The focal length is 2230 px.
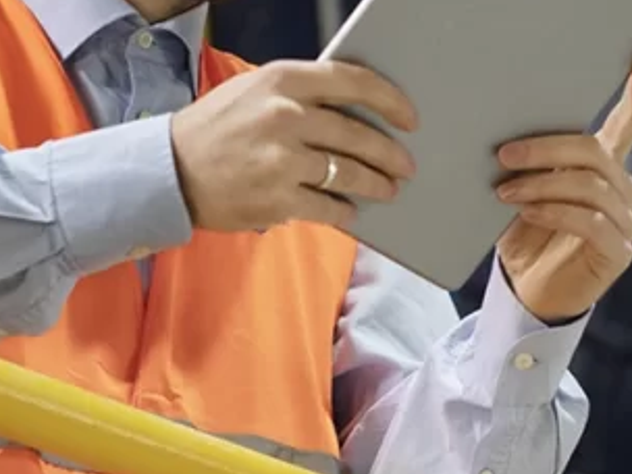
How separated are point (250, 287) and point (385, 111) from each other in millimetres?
432

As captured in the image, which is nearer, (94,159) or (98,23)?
(94,159)

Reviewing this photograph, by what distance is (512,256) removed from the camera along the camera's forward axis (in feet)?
8.47

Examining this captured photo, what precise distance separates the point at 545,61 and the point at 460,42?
0.41 ft

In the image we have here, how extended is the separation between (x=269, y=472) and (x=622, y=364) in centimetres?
1089

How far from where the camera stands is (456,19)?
233 centimetres

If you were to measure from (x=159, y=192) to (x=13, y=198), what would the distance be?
146 millimetres

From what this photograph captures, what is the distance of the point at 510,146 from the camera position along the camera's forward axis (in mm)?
2437

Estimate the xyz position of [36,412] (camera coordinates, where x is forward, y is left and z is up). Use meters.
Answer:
(2.34, 0.29, -0.18)

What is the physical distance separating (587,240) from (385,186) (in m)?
0.29

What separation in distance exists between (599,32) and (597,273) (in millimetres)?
287

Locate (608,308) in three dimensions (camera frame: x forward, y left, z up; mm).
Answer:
(13272, -1734, -425)

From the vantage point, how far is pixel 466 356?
8.62 ft

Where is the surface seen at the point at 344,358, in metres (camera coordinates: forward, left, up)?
(2.87, -0.04, -0.16)

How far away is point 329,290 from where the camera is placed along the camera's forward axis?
2.80 m

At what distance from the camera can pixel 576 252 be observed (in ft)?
8.32

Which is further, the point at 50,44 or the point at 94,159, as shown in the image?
the point at 50,44

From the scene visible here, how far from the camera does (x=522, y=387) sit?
8.45ft

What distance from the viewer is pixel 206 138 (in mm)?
2249

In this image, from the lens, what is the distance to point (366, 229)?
7.97 feet
